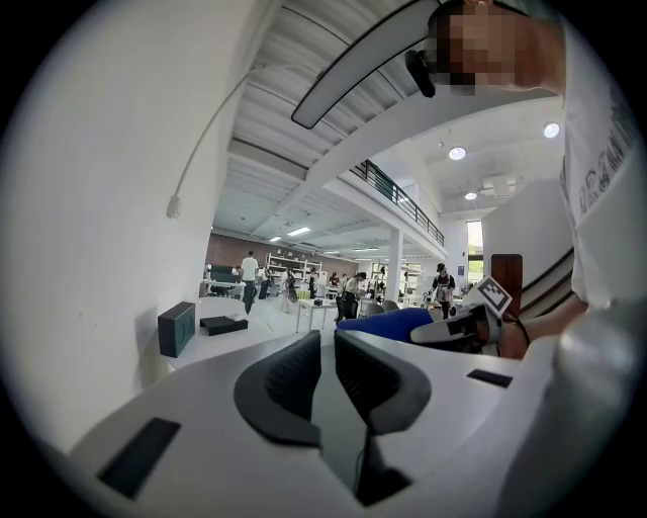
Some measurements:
Operator: What's nearer the camera in this picture, the spot at pixel <290, 251> or the spot at pixel <366, 339>?
A) the spot at pixel <290, 251> B) the spot at pixel <366, 339>
Robot: B)
Operator: Checking: how far is the spot at pixel <366, 184> from my camera right now?
A) 2.49m B) 6.70m C) 4.09m D) 10.98m
Robot: A)
Operator: camera to the spot at pixel <334, 210> distance pls
A) 1.83m B) 3.42m C) 0.98m D) 0.52m
Robot: B)
Operator: i need the depth for the spot at pixel <261, 216>
A) 5.98m B) 8.84m C) 2.74m D) 4.04m
Robot: D)
Operator: Who's farther from the camera here, the spot at pixel <282, 198> or the spot at pixel <233, 174>?
A) the spot at pixel <282, 198> B) the spot at pixel <233, 174>
Robot: A)
Operator: How far is the spot at pixel <334, 210> to the spot at pixel <261, 216>?
A) 1.18m B) 2.10m C) 0.38m D) 0.67m
Robot: B)
